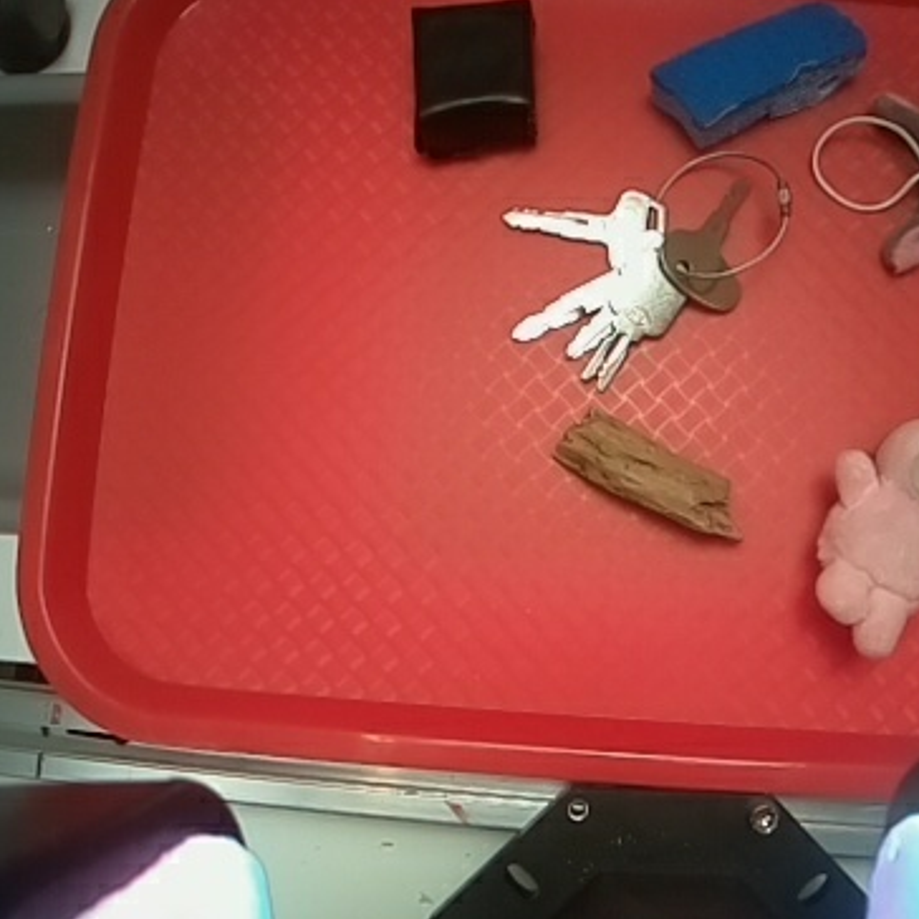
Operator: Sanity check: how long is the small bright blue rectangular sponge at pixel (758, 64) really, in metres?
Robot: 0.074 meters
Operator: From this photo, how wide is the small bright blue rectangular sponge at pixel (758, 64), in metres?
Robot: 0.034 meters
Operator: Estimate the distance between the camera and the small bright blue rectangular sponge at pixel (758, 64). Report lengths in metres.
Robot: 0.277 meters
